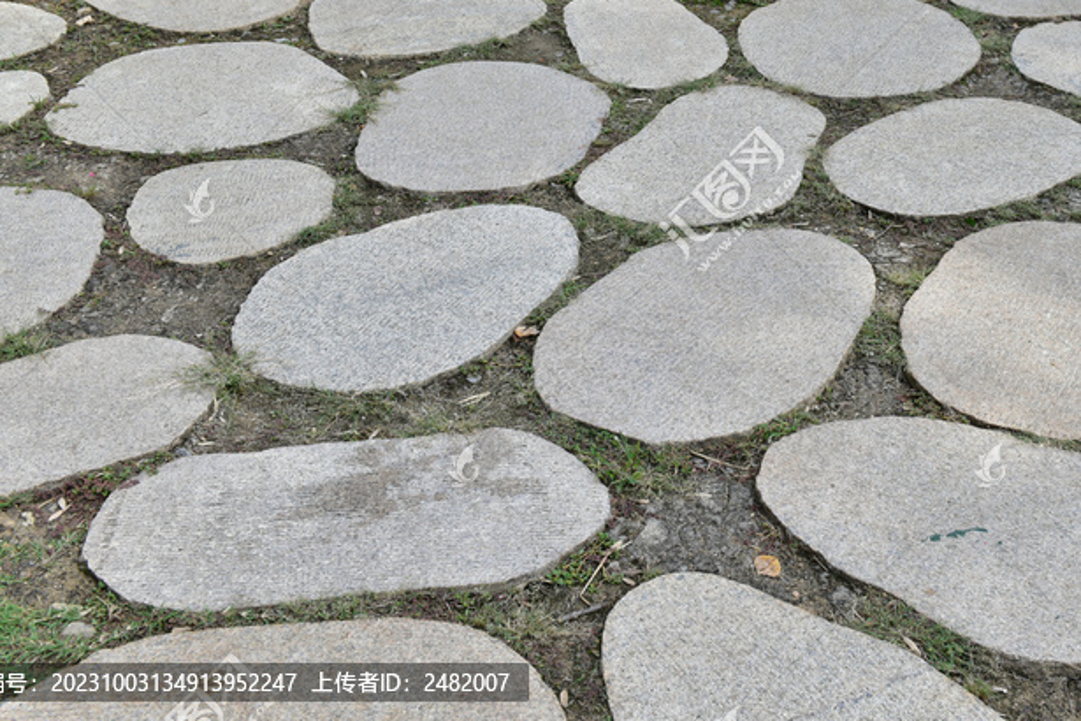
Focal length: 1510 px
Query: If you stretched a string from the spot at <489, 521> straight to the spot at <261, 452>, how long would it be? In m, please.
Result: About 0.270 meters apart.
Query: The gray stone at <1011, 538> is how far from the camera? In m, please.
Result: About 1.502 meters from the camera.
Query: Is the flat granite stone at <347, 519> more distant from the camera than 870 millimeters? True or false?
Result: true
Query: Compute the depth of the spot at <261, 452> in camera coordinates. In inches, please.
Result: It's 62.7 inches away.
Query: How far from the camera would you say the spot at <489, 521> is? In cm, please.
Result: The camera is 151.8 centimeters from the spot at <489, 521>.
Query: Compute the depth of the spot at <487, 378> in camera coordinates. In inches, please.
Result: Maybe 67.3 inches.
